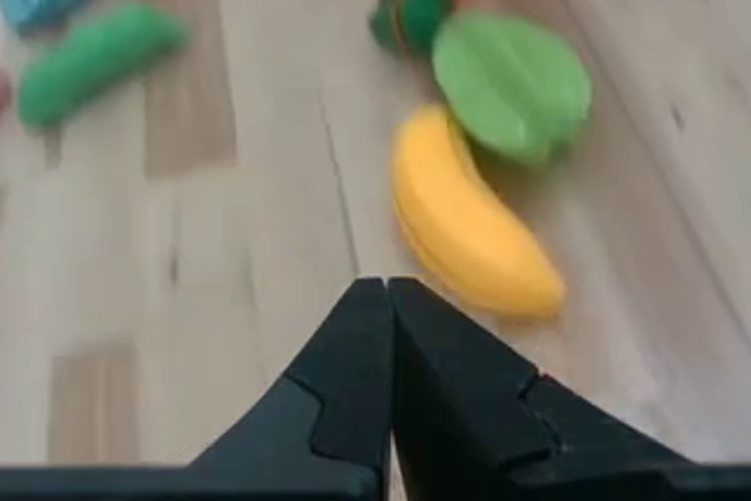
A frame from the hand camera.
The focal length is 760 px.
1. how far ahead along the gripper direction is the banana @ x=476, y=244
The gripper's remaining advance to be level with the banana @ x=476, y=244 is 5.6 in.
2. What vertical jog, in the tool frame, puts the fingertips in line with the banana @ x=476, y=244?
In the tool frame, the vertical correction needed to align with the banana @ x=476, y=244 is 2.3 in down.
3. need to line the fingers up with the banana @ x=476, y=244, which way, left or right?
To bring the tool in line with the banana @ x=476, y=244, nudge it right.
